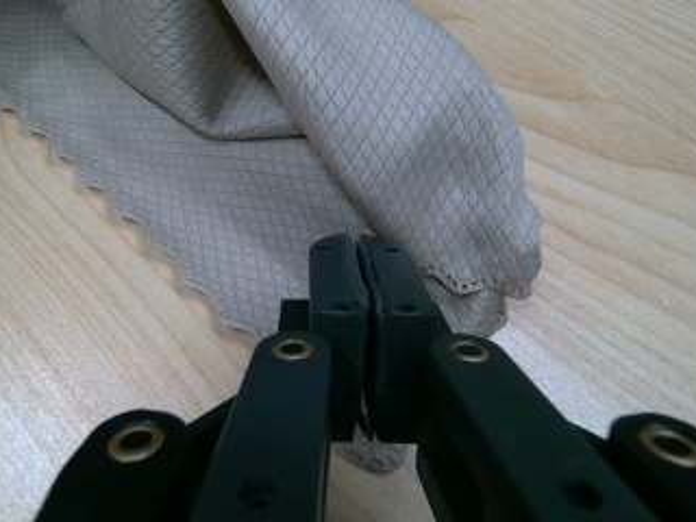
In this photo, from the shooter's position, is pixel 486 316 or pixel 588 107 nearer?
pixel 486 316

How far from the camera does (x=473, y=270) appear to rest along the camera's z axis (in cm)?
9.7

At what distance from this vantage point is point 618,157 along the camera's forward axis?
5.66 inches

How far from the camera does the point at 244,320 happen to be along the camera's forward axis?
0.101 m

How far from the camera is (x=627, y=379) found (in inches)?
4.48

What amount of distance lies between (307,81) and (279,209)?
0.029m

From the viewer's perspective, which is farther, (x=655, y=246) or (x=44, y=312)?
(x=655, y=246)

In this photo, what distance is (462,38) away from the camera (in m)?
0.161

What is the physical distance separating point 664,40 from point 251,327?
0.172m

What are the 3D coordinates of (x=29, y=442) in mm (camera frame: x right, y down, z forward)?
(-68, 39, 95)

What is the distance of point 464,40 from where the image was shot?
6.34 inches

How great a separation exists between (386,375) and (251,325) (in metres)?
0.037

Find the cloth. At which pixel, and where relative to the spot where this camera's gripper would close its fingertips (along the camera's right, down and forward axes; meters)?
[290, 140], offset (-0.015, -0.038, 0.004)

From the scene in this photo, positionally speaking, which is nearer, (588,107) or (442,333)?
(442,333)

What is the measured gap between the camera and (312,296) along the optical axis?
0.079 m

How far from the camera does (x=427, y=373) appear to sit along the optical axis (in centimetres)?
7.2

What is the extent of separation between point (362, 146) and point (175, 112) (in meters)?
0.066

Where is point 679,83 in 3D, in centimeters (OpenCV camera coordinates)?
(10.7, -5.7, 16.0)
